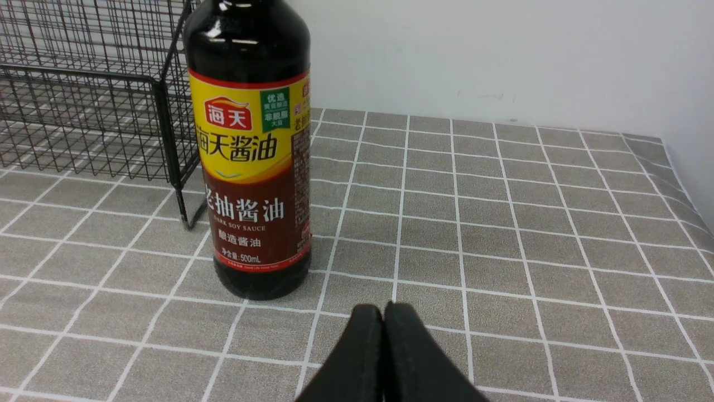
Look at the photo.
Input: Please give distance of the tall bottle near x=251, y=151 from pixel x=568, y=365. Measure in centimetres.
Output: 22.6
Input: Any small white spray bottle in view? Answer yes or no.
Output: No
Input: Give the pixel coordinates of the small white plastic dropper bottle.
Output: No small white plastic dropper bottle in this image
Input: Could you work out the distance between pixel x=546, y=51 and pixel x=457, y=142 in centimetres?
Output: 14.1
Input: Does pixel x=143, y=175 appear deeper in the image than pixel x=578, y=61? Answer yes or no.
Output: No
